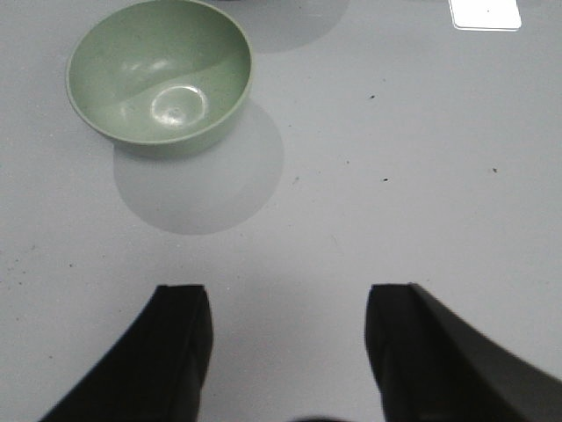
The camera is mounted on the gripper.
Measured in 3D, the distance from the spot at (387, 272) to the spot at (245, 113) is 18 cm.
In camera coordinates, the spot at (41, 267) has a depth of 31 cm.
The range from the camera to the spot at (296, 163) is 35 cm.
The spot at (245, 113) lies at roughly 37 cm from the camera.
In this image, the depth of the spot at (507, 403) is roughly 7 cm.
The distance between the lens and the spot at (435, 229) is 33 cm.
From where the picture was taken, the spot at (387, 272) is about 31 cm away.
